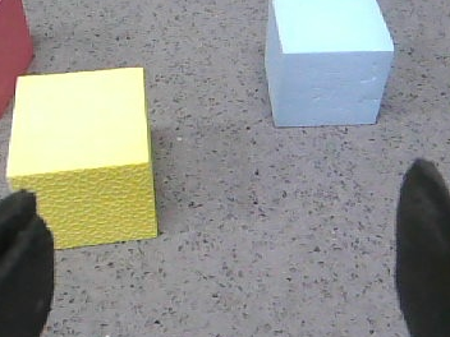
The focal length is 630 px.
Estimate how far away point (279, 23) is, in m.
0.345
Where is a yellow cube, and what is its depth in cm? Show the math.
Position in the image: (79, 132)
Opposite edges: (71, 73), (85, 244)
Size in the image = √((85 - 71)² + (244 - 73)²) = 172 px
Physical size ≈ 8.3 cm
Depth = focal length · physical size / size in the image = 630 · 8.3 / 172 = 30.4 cm
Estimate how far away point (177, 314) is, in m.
0.286
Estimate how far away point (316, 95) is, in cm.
35.2
